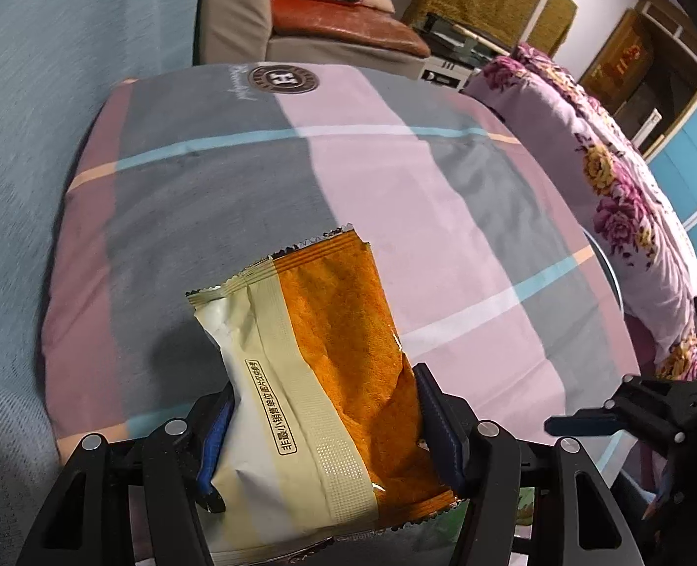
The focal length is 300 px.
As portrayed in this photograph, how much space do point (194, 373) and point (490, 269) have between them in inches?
8.95

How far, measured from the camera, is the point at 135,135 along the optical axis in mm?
193

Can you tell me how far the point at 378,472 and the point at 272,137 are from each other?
24.8cm

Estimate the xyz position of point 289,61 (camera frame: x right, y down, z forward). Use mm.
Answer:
(-193, -787, 846)

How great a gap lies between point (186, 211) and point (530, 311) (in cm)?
27.9

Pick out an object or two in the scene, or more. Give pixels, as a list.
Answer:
- floral blanket (635,211)
- brown seat (349,28)

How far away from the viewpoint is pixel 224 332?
0.107 m

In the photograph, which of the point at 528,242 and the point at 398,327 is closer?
the point at 398,327

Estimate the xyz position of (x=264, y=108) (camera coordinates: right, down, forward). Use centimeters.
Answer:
(-7.8, -17.0, 25.0)

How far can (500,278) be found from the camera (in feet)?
0.766

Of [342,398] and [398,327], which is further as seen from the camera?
[398,327]

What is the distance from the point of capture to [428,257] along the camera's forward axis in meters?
0.218

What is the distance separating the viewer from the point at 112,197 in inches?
6.35

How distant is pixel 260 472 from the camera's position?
6.8cm

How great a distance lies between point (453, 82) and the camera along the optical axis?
133.4cm

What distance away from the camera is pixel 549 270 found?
0.869 feet

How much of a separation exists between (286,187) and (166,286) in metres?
0.109

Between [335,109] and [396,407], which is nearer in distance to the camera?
[396,407]
